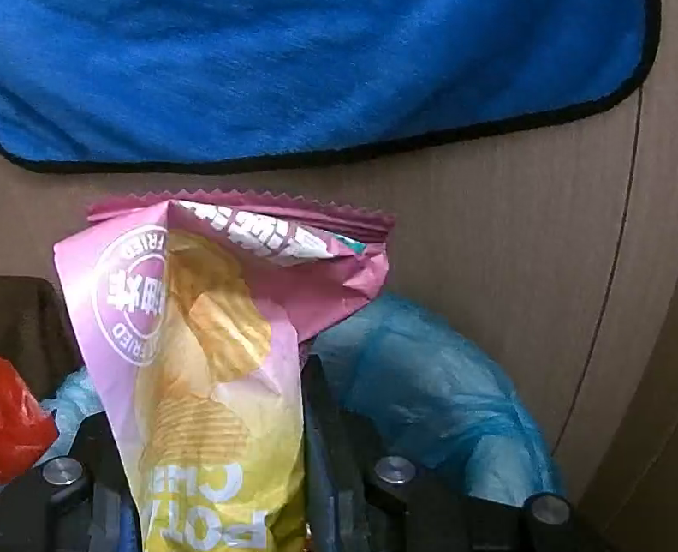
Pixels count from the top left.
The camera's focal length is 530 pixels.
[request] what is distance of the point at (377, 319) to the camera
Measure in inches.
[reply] That's 10.3 inches.
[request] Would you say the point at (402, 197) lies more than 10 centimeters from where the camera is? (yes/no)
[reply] yes
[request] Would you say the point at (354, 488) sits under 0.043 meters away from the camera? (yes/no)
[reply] no
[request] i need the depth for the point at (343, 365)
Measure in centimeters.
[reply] It's 26.5 centimeters away.
